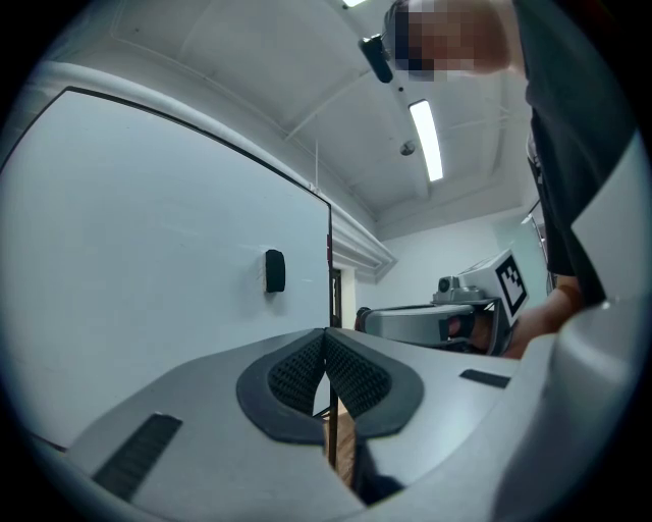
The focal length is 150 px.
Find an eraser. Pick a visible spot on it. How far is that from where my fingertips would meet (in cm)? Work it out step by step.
Where the fingertips would meet: at (336, 329), depth ~ 11.0 cm
Eraser: at (274, 269), depth ~ 40.9 cm
Forward = object depth - fingertip depth = 40.9 - 11.0 = 29.9 cm
Right of the fingertips ~ -14.9 cm
Down from the fingertips ~ -2.3 cm
Distance = sqrt(forward**2 + right**2 + down**2) = sqrt(29.9**2 + (-14.9)**2 + (-2.3)**2) = 33.5 cm
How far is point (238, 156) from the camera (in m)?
0.42
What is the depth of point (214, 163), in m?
0.35
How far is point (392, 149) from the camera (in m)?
2.00
